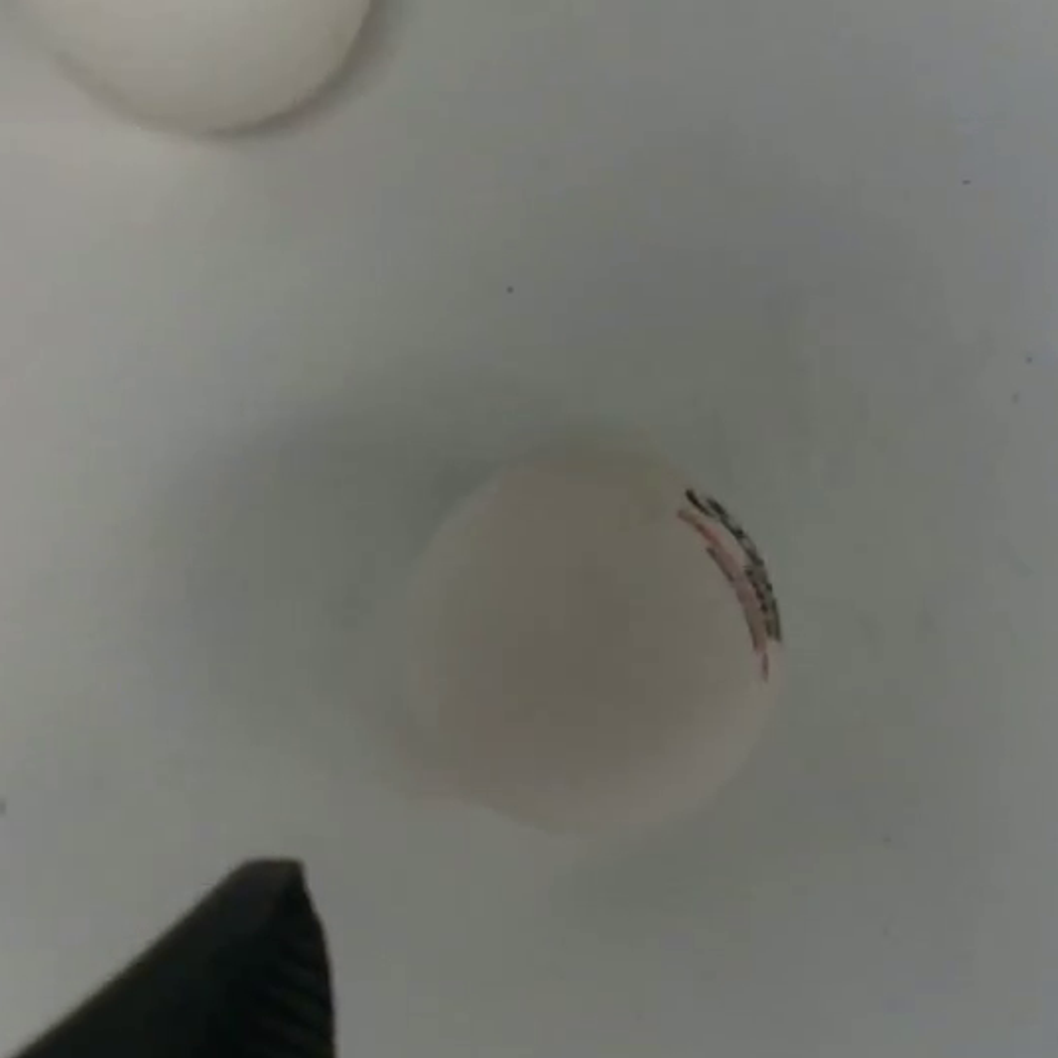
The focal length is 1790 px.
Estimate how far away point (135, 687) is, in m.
0.194
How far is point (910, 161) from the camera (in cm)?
25.4
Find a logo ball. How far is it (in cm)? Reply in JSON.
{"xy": [594, 642], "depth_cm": 21.3}
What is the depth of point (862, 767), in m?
0.219
